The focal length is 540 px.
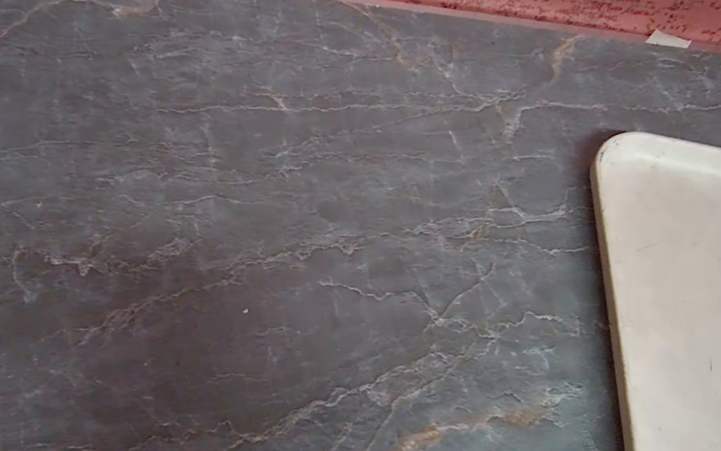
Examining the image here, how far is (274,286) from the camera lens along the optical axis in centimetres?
25.4

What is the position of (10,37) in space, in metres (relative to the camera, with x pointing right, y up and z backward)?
(-0.203, 0.101, -0.300)

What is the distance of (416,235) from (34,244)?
0.187m

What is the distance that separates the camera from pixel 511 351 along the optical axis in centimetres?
26.3

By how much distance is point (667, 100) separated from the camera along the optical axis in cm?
38.2

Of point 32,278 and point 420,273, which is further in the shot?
point 420,273

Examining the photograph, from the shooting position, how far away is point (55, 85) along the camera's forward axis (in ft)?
0.949

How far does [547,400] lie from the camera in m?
0.253

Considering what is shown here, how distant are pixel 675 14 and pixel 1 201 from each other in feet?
1.512

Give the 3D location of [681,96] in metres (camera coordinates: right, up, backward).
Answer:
(0.205, 0.076, -0.386)

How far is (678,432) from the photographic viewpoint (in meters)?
0.255

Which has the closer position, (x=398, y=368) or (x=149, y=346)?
(x=149, y=346)

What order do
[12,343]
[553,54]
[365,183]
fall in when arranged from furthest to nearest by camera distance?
1. [553,54]
2. [365,183]
3. [12,343]

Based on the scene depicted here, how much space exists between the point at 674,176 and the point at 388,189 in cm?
17.3

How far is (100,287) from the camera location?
0.771 feet

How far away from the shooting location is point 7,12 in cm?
30.9

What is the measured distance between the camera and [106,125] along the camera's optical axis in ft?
0.925

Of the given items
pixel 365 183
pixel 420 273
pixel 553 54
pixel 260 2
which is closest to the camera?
pixel 420 273

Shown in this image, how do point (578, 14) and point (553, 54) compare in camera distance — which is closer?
point (553, 54)

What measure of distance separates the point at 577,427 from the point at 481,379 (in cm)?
4.6

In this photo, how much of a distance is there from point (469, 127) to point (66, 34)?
243mm

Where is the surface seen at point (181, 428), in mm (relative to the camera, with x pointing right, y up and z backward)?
(-75, -79, -211)

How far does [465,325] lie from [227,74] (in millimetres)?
189
